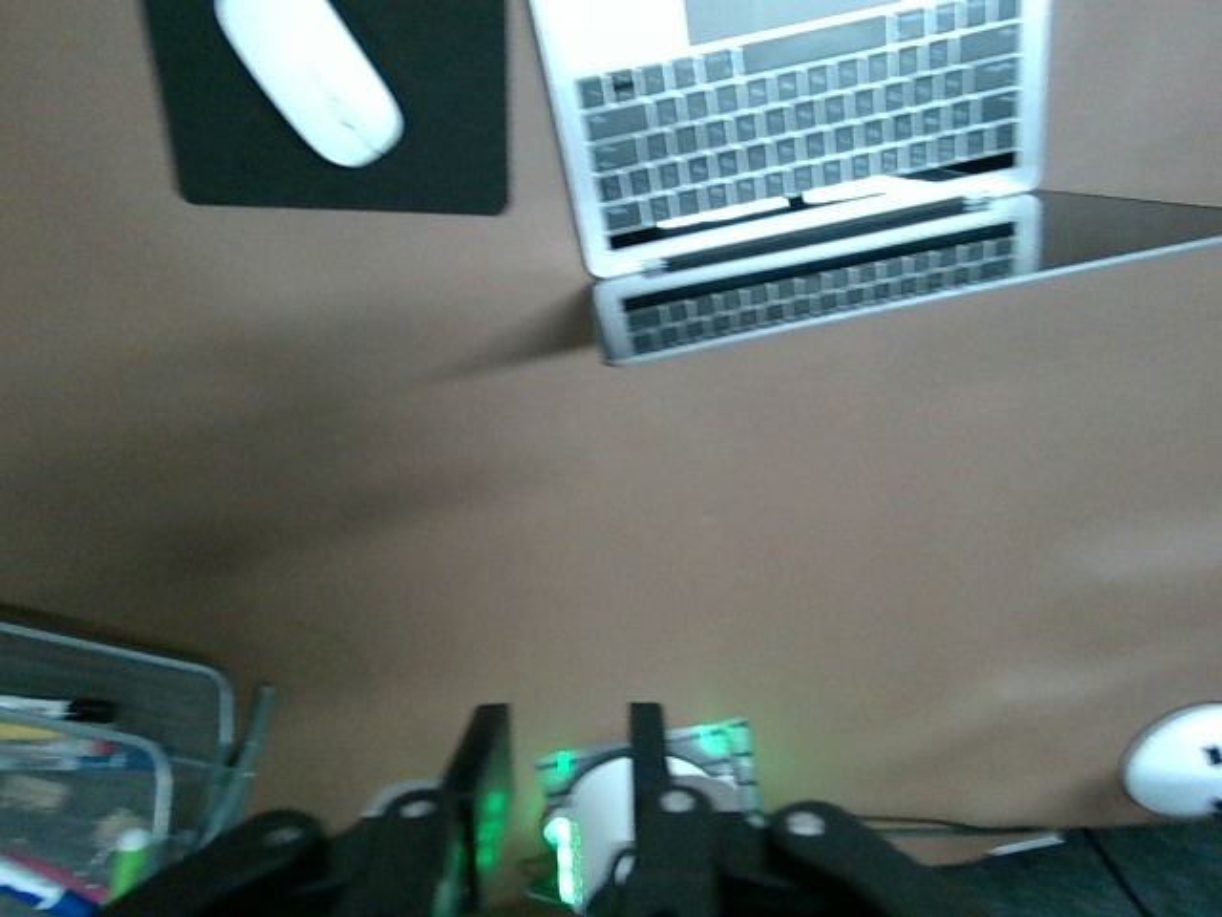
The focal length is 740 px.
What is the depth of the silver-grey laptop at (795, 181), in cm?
48.5
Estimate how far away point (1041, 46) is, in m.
0.450
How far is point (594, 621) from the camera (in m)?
0.610
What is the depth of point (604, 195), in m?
0.468
